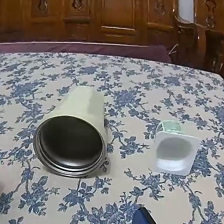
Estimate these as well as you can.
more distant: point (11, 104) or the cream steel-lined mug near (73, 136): point (11, 104)
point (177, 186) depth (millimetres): 291
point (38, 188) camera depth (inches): 10
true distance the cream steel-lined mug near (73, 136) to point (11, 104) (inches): 8
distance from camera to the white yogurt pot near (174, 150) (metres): 0.30
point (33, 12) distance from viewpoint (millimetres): 1306
